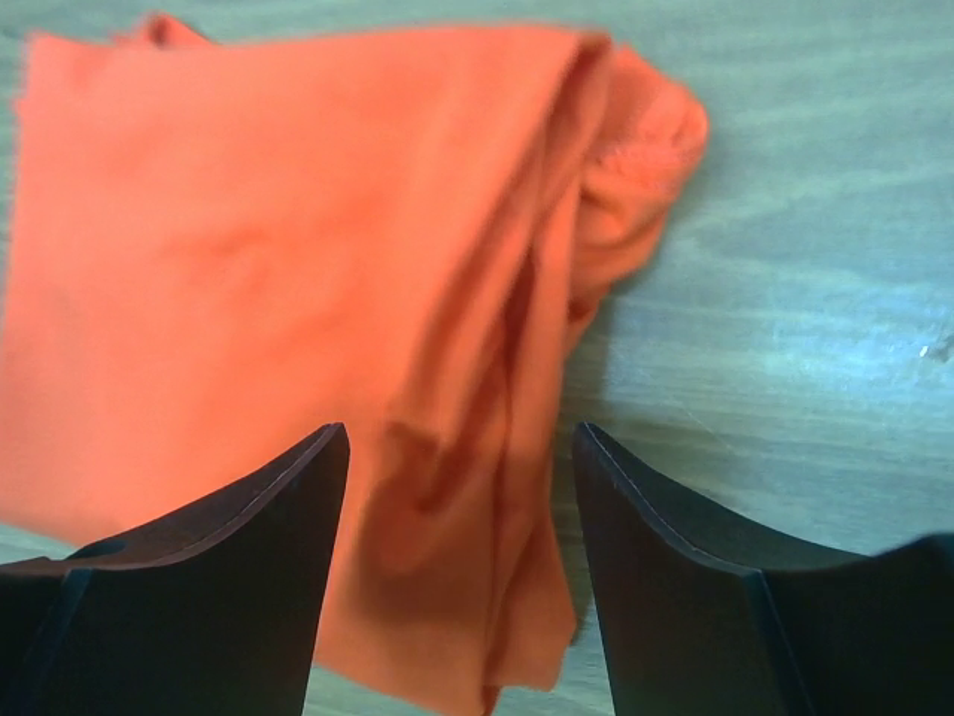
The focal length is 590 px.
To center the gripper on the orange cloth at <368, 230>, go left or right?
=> left
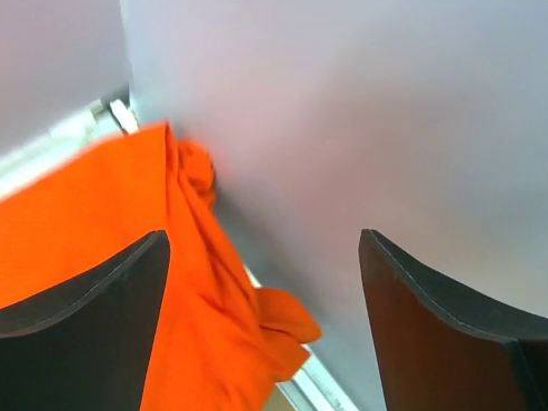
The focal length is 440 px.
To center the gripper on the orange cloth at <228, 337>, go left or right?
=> left
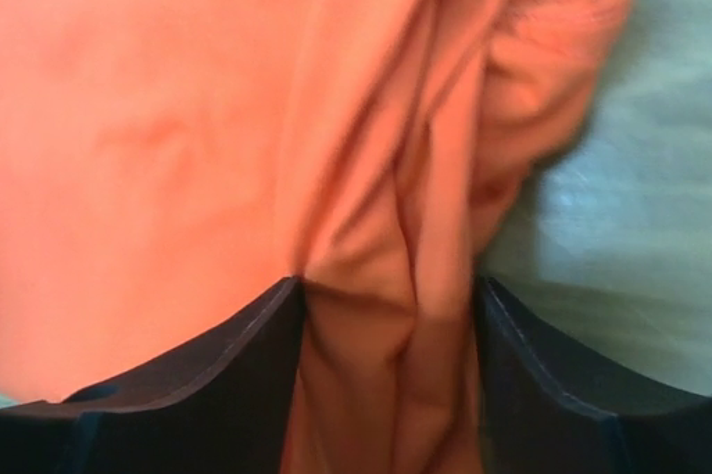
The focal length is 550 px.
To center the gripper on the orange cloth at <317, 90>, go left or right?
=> left
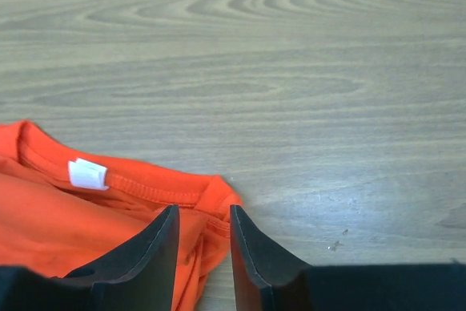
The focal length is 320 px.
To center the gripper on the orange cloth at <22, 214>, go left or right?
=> left
